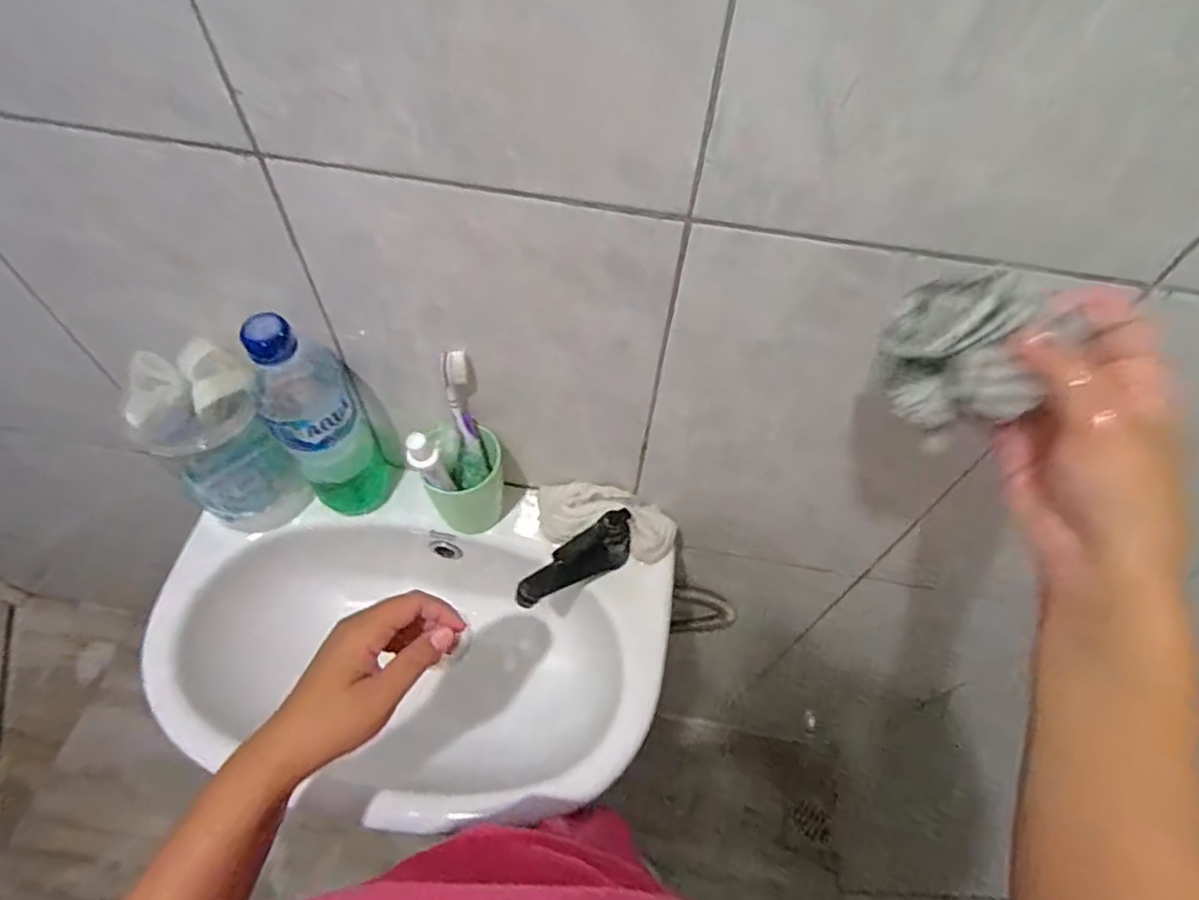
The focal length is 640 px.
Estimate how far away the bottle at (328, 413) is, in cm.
52.7
